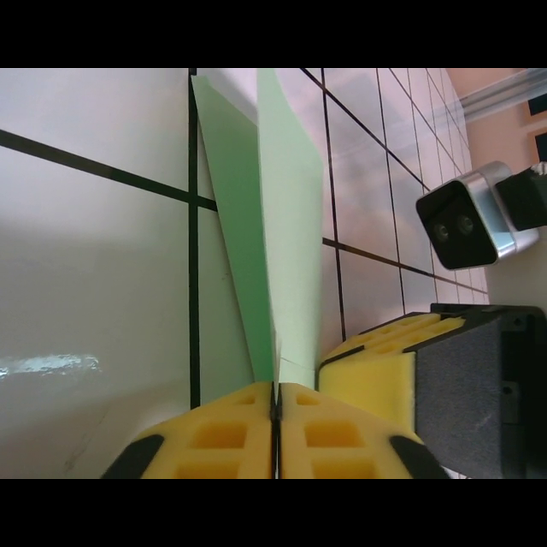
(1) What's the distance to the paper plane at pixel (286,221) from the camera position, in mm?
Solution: I'd estimate 151 mm.
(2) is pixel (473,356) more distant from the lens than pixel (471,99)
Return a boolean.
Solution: false
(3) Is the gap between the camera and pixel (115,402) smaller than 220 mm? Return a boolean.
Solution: true
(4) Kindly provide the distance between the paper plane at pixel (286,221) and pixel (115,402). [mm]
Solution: Estimated: 98 mm.
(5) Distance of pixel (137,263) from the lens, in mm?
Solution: About 98 mm.
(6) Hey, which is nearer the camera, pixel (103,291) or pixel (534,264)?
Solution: Pixel (103,291), by the look of it.
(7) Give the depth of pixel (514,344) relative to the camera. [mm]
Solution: Around 129 mm.
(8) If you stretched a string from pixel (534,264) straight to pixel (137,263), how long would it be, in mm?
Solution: About 153 mm apart.
